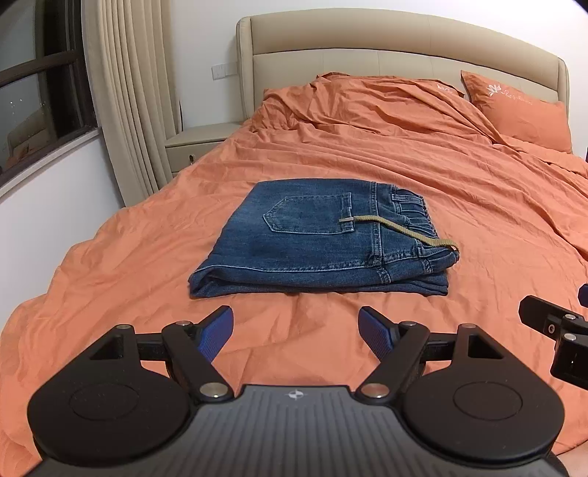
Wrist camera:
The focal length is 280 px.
**Question:** Give the pixel coordinates of the jeans.
**Answer:** 316,239

**Question:** Locate the bed with one point.
**Answer:** 423,165

